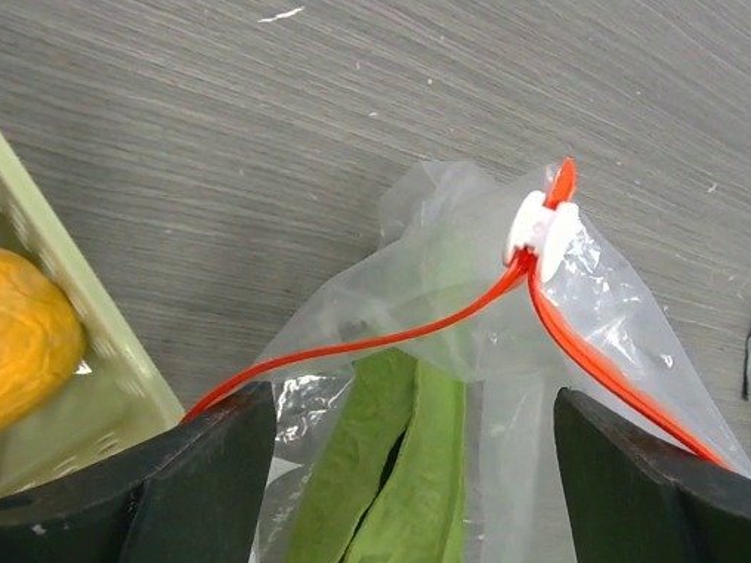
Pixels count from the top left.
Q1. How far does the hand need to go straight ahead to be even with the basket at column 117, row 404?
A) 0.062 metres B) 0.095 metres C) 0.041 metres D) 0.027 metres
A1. C

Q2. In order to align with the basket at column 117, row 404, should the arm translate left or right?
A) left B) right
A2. A

